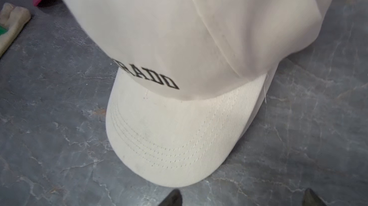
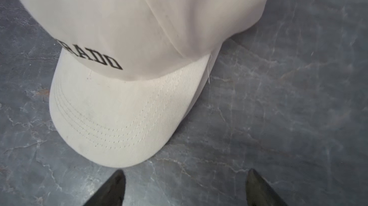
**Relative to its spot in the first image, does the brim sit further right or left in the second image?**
left

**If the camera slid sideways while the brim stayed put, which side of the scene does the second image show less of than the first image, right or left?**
left

